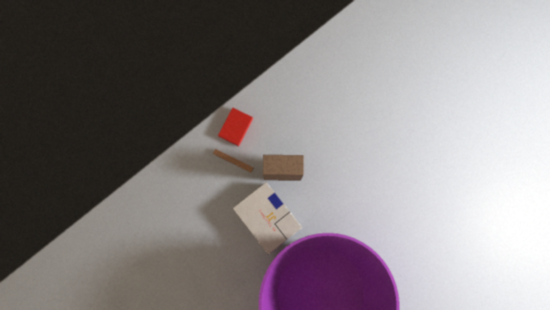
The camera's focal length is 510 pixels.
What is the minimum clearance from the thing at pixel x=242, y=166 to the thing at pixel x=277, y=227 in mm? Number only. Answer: 31
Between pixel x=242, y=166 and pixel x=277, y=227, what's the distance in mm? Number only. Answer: 121
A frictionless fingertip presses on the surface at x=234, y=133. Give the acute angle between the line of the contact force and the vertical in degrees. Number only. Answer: 0
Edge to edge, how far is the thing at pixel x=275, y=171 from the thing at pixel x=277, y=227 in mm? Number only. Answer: 6
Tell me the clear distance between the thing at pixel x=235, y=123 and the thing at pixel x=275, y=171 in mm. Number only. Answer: 52
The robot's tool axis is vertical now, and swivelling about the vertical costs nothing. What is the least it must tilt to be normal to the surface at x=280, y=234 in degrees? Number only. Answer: 0
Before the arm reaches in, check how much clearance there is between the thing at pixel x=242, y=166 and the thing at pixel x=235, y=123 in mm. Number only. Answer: 21
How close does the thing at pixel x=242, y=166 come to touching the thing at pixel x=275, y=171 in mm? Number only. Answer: 18
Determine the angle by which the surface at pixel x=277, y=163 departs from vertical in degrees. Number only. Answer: 90
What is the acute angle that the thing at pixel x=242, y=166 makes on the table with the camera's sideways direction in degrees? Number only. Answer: 26
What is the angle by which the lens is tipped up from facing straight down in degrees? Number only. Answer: 9
